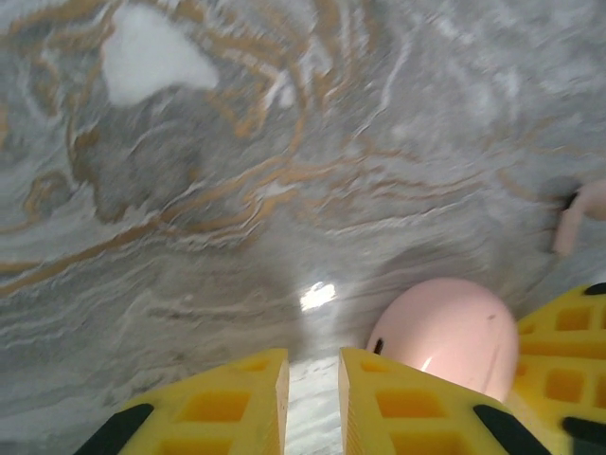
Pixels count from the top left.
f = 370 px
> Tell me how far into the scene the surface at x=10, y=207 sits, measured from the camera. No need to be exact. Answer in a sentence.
The z-distance from the camera to the surface at x=10, y=207 is 7 centimeters.
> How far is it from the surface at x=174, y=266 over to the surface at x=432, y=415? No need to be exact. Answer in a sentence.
In the real scene, the surface at x=174, y=266 and the surface at x=432, y=415 are separated by 6 centimeters, point to point.
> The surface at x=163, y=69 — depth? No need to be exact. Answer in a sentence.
The z-distance from the camera to the surface at x=163, y=69 is 8 centimeters.
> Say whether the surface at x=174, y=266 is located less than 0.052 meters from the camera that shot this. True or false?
False
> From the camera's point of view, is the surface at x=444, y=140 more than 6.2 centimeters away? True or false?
True
